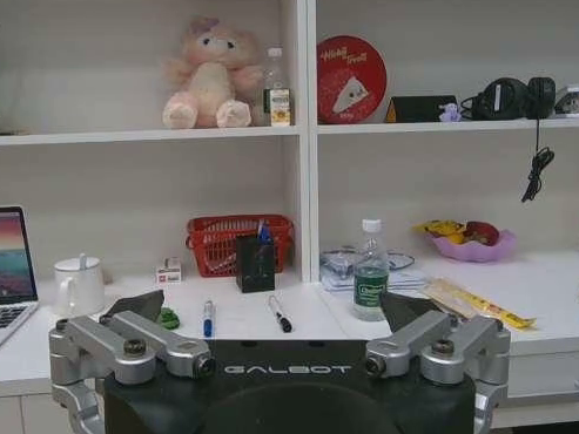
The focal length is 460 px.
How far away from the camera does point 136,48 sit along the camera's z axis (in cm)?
110.6

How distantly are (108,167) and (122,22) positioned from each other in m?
0.36

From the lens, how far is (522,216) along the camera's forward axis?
1.37m

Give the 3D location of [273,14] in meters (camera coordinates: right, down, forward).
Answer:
(-0.042, -0.516, 1.146)

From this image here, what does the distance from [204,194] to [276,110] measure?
1.079ft

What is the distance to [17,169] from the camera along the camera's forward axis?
111.0 cm

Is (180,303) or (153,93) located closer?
(180,303)

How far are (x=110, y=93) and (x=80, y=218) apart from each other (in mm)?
335

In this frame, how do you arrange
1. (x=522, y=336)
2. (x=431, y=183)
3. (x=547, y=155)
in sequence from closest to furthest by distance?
(x=522, y=336) → (x=547, y=155) → (x=431, y=183)

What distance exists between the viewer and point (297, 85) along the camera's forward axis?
3.217 feet

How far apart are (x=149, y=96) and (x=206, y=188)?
0.28m

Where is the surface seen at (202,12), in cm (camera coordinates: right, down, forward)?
(-21.8, -51.6, 111.7)

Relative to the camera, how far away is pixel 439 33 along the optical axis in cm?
123.7

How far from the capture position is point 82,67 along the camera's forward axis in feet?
3.58

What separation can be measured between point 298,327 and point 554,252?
0.82 m

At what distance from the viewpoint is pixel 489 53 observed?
1.27 m

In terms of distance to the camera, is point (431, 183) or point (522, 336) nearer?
point (522, 336)

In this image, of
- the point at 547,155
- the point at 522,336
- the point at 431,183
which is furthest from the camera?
the point at 431,183

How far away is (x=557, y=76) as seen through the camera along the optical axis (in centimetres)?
131.6

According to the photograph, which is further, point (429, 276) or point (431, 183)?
point (431, 183)

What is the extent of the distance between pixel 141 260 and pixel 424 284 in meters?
0.71

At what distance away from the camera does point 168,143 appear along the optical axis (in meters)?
1.16

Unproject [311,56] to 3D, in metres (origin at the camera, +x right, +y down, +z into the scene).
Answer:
(0.046, -0.336, 0.956)
